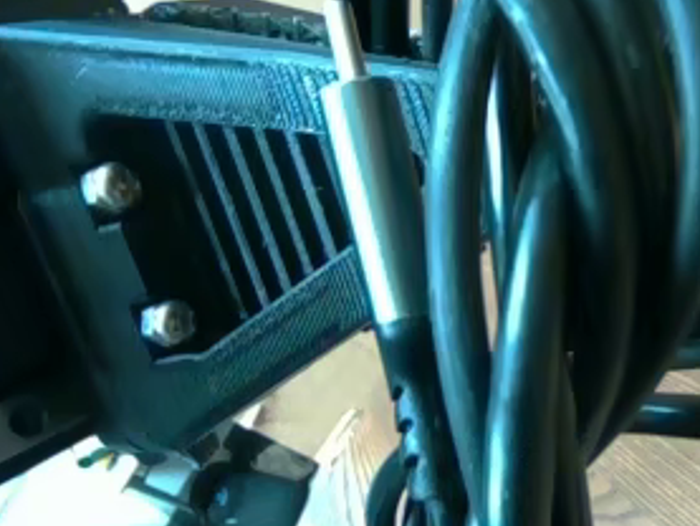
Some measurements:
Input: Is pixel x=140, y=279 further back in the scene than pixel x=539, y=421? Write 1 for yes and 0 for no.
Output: 1
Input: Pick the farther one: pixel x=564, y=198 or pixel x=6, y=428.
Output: pixel x=6, y=428
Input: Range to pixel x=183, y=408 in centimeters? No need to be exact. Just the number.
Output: 13
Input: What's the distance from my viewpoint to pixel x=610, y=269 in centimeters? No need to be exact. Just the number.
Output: 7
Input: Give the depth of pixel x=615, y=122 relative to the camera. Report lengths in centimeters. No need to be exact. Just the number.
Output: 7
